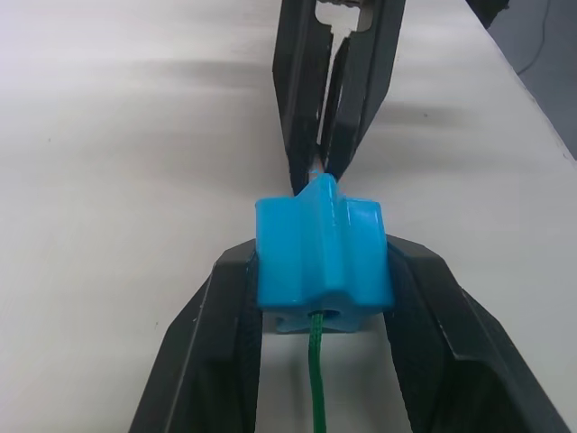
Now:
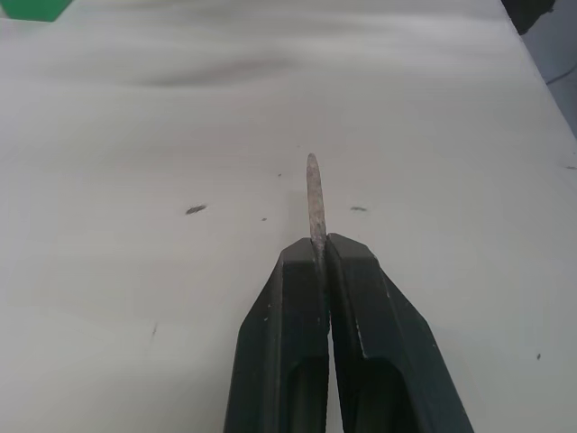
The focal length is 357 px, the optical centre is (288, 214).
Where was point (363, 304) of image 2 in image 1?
on the gripper
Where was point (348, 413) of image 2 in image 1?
on the gripper
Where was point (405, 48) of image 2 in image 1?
hidden
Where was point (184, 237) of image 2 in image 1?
out of view
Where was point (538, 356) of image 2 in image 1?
out of view
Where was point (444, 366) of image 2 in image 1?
on the gripper
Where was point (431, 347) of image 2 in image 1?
on the gripper
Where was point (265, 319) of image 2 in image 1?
on the gripper
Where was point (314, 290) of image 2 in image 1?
on the gripper
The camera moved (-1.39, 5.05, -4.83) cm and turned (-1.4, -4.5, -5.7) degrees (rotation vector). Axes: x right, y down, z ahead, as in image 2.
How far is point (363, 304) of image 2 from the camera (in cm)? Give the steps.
Match in image 1: it moves with the camera, so can't triangulate
Depth ≈ 6.6 cm
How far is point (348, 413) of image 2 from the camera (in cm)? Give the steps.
Match in image 1: it moves with the camera, so can't triangulate
Depth ≈ 6.4 cm
